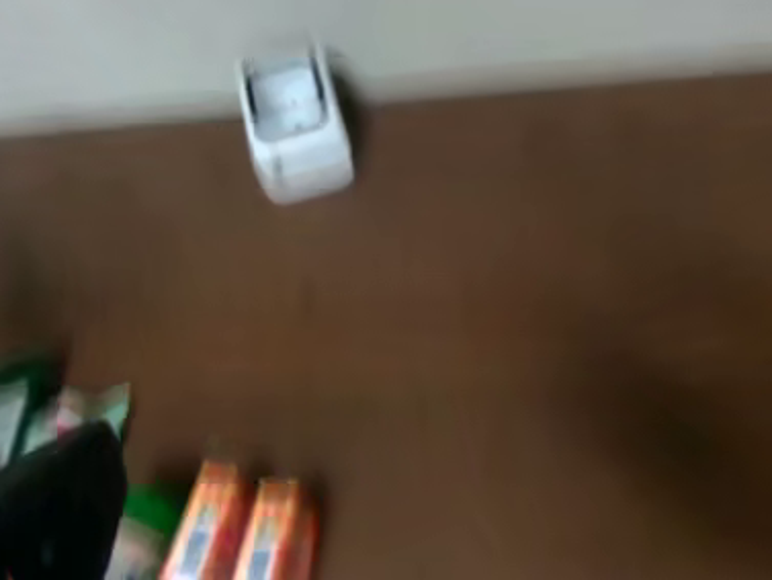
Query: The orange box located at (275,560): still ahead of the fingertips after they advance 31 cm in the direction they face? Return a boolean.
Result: False
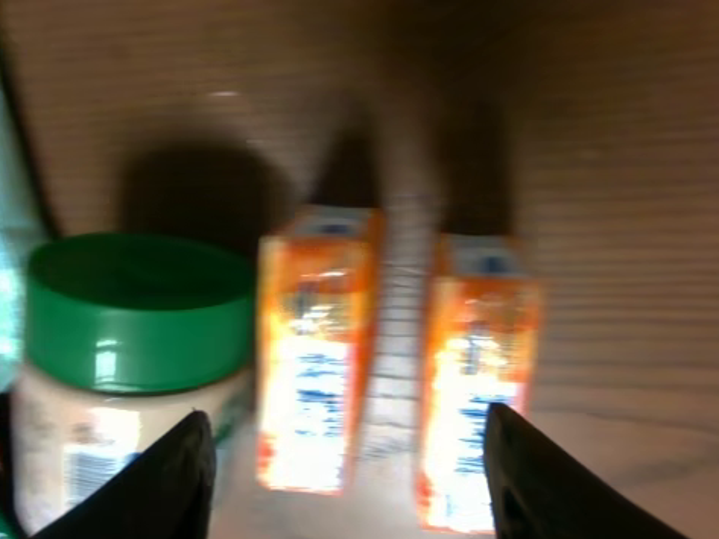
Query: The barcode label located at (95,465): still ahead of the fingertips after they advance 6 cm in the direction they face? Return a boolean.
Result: False
